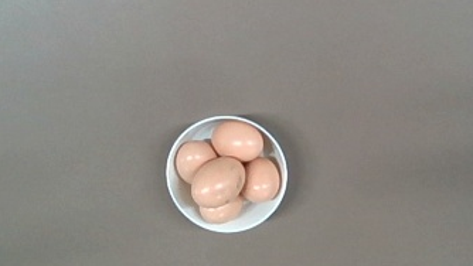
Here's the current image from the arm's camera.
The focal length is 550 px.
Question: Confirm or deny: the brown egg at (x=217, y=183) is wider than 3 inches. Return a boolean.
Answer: false

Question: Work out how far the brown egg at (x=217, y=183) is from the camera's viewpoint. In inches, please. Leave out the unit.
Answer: 20.1

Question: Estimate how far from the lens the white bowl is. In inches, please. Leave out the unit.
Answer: 21.6

